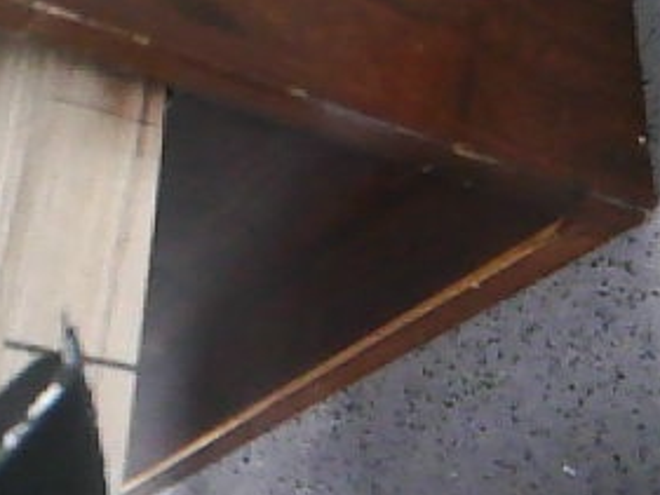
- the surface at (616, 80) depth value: 0.274 metres.
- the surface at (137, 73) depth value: 0.228 metres.
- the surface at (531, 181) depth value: 0.254 metres.
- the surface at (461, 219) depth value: 0.273 metres.
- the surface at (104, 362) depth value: 0.207 metres.
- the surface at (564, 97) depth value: 0.263 metres.
